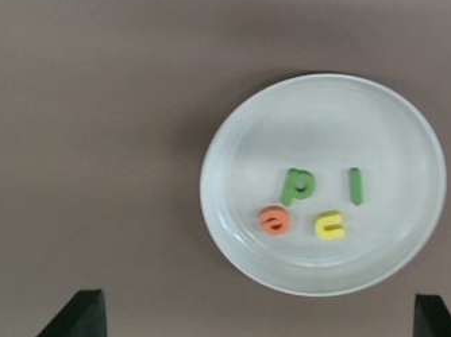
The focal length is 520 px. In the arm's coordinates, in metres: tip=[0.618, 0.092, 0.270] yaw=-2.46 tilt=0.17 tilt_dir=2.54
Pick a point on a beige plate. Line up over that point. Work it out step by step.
Beige plate: at (309, 126)
Going straight down, the gripper lands at: (266, 101)
Gap right in the image: about 0.035 m
Gap up in the image: about -0.024 m
Image right, in the arm's axes = (cos(yaw), sin(yaw)) = (cos(-2.46), sin(-2.46)) = (-0.777, -0.630)
Image up, in the arm's axes = (-sin(yaw), cos(yaw)) = (0.630, -0.777)
Move = gap right * image right + gap up * image up = 0.035 * (-0.777, -0.630) + (-0.024) * (0.630, -0.777) = (-0.042, -0.003) m
Target = tip + move = (0.618, 0.092) + (-0.042, -0.003) = (0.576, 0.089) m
Distance to move = sqrt((-0.042)^2 + (-0.003)^2) = 0.042 m
Lined up before the move (within 0.02 m)? 0.042 >= 0.02, so no
